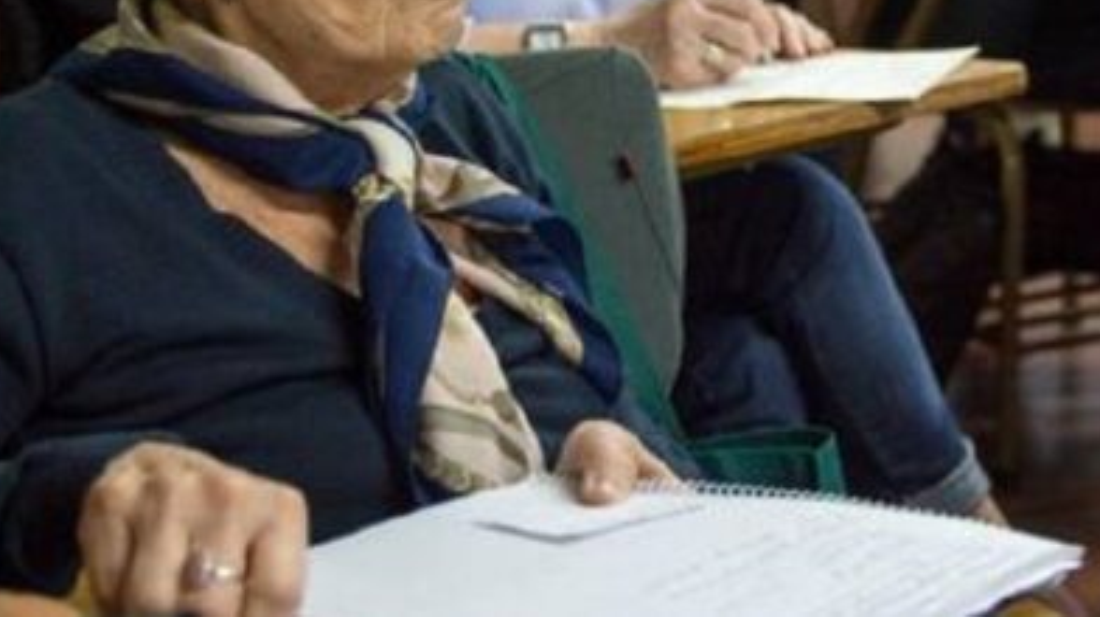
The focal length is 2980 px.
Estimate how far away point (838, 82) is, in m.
2.633
